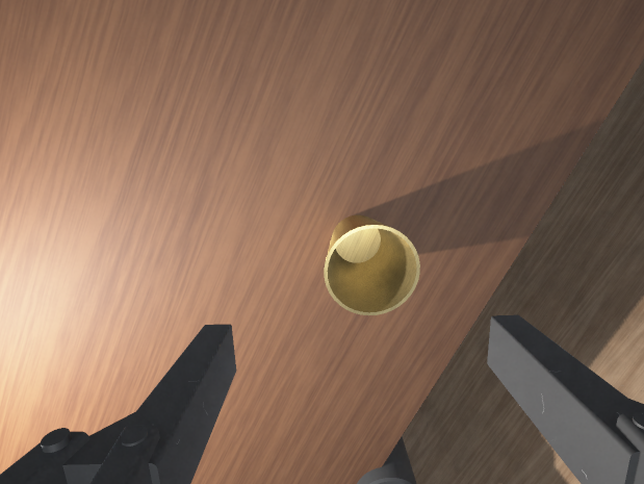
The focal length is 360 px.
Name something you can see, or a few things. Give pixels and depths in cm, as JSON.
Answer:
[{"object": "cup", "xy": [370, 266], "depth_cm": 39.5}]

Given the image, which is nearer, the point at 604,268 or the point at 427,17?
the point at 427,17

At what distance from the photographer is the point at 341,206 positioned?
39.7 cm

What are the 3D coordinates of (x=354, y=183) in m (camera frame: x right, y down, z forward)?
(0.035, -0.063, 0.390)

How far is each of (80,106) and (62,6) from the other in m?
0.09

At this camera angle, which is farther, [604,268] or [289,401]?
[604,268]

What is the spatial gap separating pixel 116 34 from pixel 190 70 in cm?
7.5

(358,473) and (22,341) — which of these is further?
(358,473)

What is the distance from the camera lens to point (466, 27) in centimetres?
35.3

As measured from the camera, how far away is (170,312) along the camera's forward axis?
425 millimetres

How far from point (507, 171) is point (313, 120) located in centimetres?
21.6

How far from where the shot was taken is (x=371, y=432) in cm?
48.1

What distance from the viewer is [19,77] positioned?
352mm

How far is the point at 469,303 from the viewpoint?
1.423 feet

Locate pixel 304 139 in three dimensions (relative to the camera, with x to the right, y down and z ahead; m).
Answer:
(-0.019, -0.106, 0.376)

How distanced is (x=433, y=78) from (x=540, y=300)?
25.29 inches

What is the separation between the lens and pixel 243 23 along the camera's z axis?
0.35 m

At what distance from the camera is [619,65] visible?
367 mm
